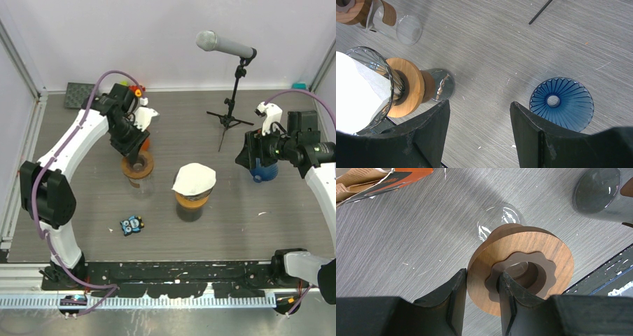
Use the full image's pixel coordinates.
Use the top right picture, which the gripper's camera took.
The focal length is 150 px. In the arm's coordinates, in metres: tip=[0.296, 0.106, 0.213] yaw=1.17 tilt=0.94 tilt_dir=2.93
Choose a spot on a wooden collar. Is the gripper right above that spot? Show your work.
Wooden collar: at (407, 87)
Where the gripper would land: (503, 97)
Error right in the image ≈ -0.138 m
Error up in the image ≈ 0.020 m
Image right, in the arm's axes = (cos(yaw), sin(yaw)) = (cos(1.17), sin(1.17)) = (0.390, 0.921)
Image up, in the arm's axes = (-sin(yaw), cos(yaw)) = (-0.921, 0.390)
Move = error right * image right + error up * image up = -0.138 * (0.390, 0.921) + 0.020 * (-0.921, 0.390) = (-0.072, -0.119) m
New position = tip + move = (0.296, 0.106) + (-0.072, -0.119) = (0.224, -0.013) m
Length of the move = sqrt((-0.072)^2 + (-0.119)^2) = 0.139 m
Lined up (within 0.02 m)? 0.139 >= 0.02, so no
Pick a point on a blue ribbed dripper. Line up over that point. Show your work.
Blue ribbed dripper: at (562, 103)
Where the gripper would land: (503, 97)
Error right in the image ≈ 0.120 m
Error up in the image ≈ -0.011 m
Image right, in the arm's axes = (cos(yaw), sin(yaw)) = (cos(1.17), sin(1.17)) = (0.390, 0.921)
Image up, in the arm's axes = (-sin(yaw), cos(yaw)) = (-0.921, 0.390)
Move = error right * image right + error up * image up = 0.120 * (0.390, 0.921) + (-0.011) * (-0.921, 0.390) = (0.057, 0.106) m
New position = tip + move = (0.296, 0.106) + (0.057, 0.106) = (0.353, 0.212) m
Length of the move = sqrt(0.057^2 + 0.106^2) = 0.120 m
Lined up before moving (within 0.02 m)? 0.120 >= 0.02, so no
